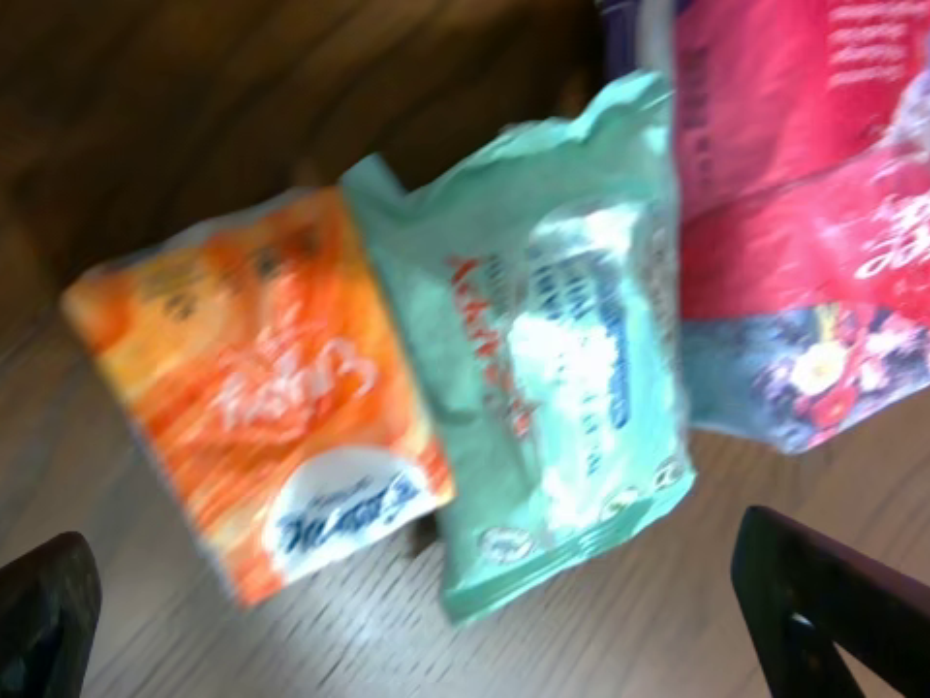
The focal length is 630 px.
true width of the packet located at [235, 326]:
5 cm
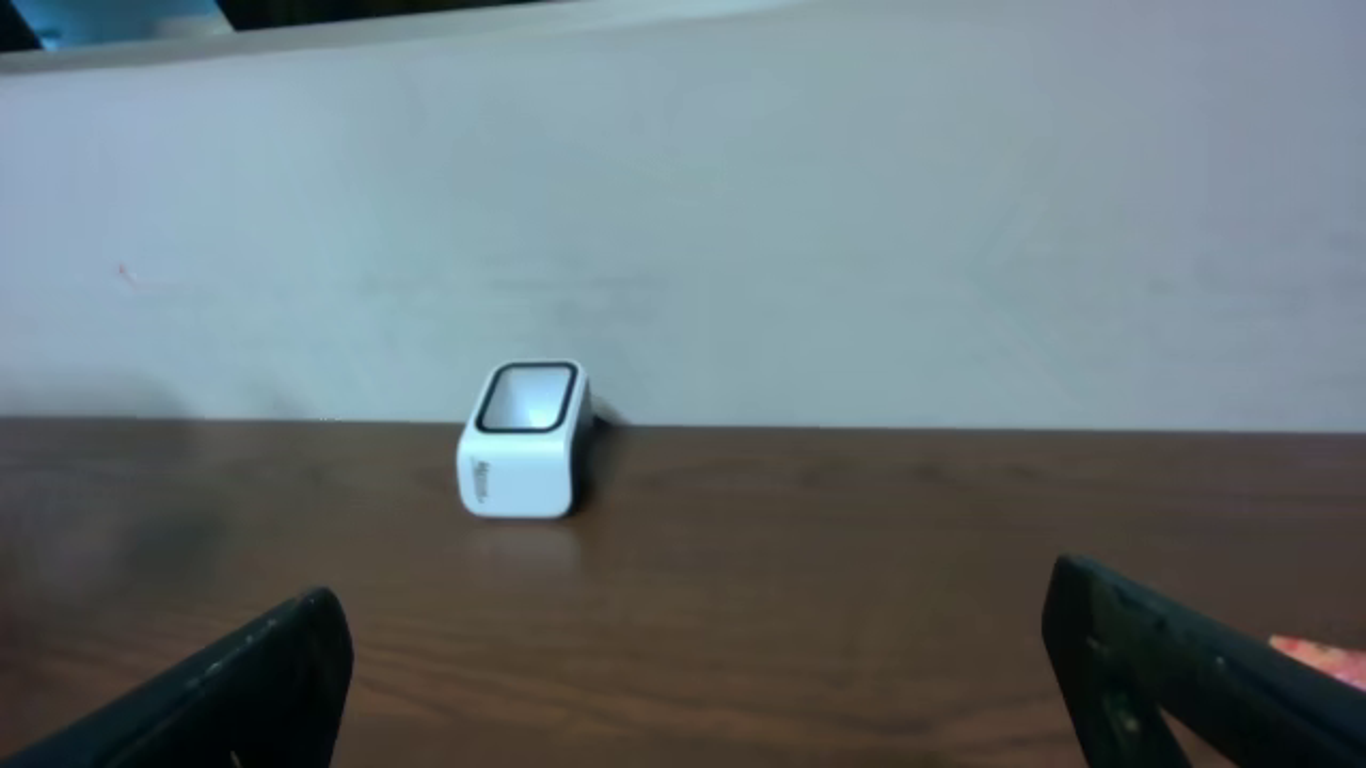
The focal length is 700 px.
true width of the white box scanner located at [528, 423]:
9 cm
